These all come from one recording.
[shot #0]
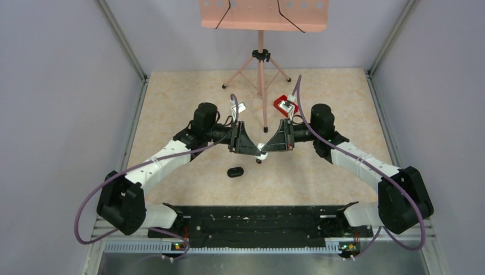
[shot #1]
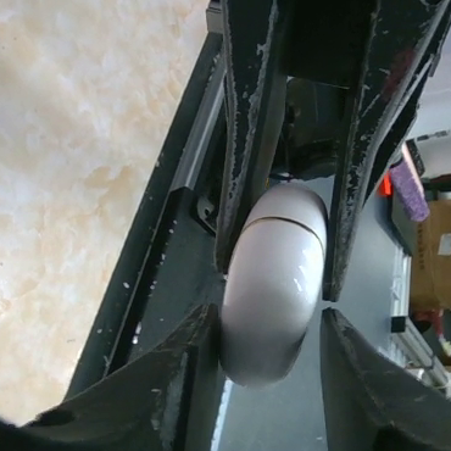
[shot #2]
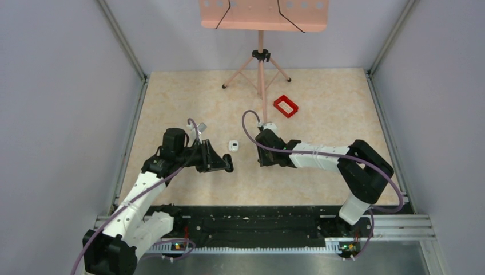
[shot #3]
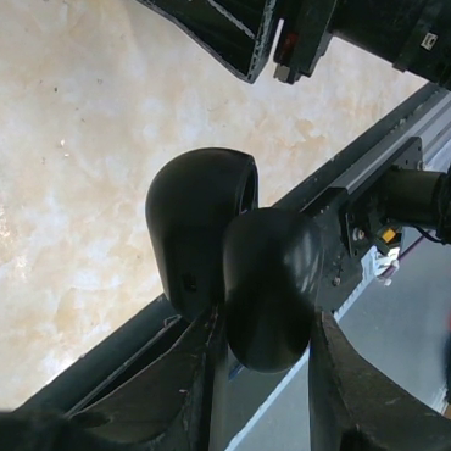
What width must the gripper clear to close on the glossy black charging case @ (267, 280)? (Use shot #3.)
I'd say 21 millimetres.
